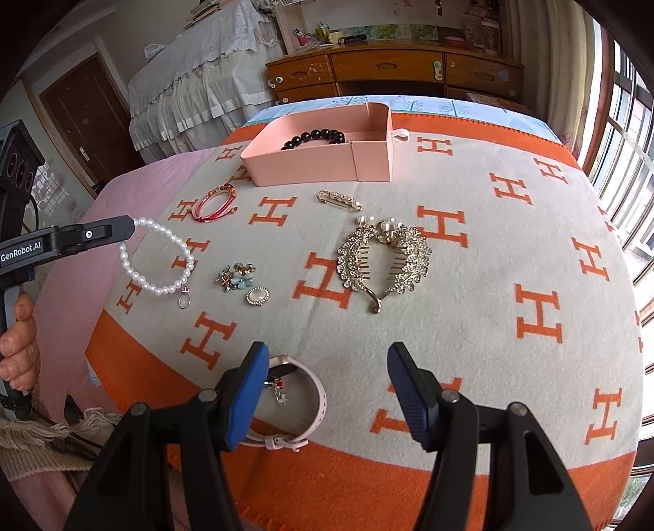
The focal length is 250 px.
- farther from camera (the surface at <198, 209> vs the surface at <355, 230>): The surface at <198, 209>.
- the surface at <362, 293> z distance from camera: 18.4 centimetres.
- the surface at <256, 187> depth value: 29.4 centimetres.
